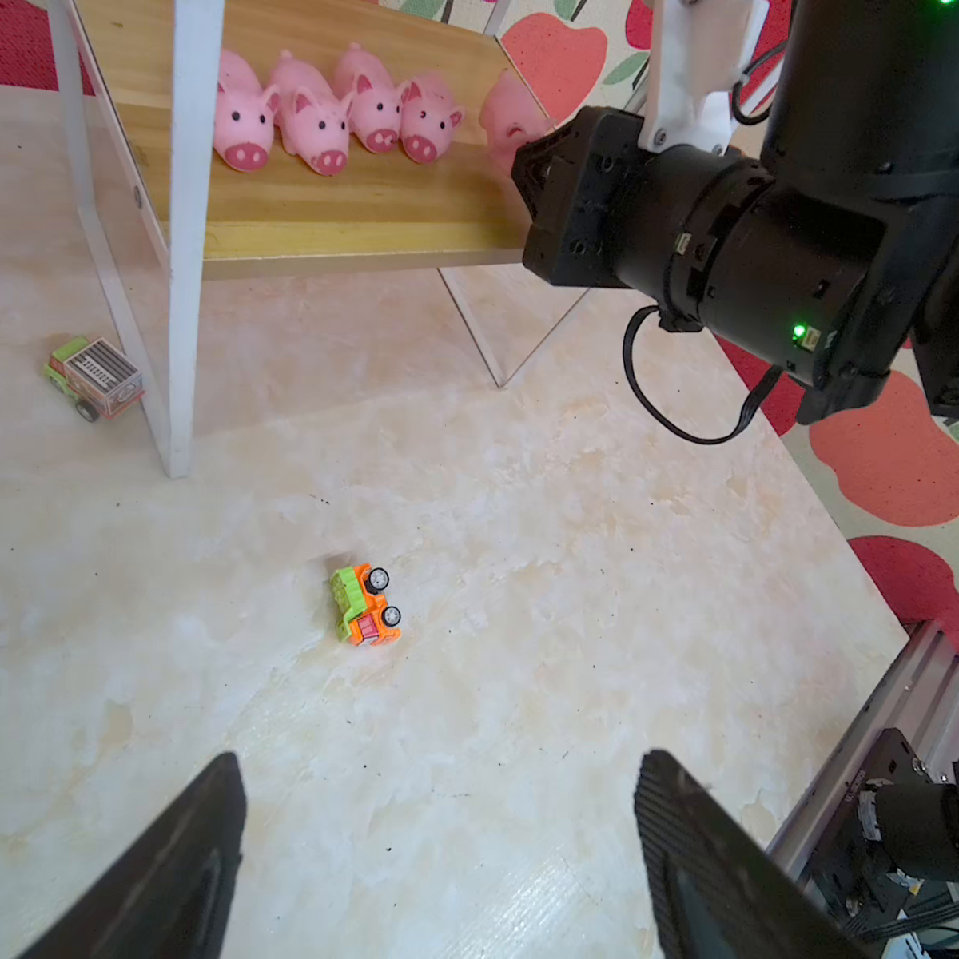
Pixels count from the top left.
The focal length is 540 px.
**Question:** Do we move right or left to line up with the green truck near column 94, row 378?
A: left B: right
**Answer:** A: left

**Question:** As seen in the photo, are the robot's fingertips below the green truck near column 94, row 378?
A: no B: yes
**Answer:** B: yes

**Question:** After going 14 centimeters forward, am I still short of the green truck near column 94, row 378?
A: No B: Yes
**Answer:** B: Yes

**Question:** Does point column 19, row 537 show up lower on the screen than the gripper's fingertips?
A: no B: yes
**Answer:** A: no

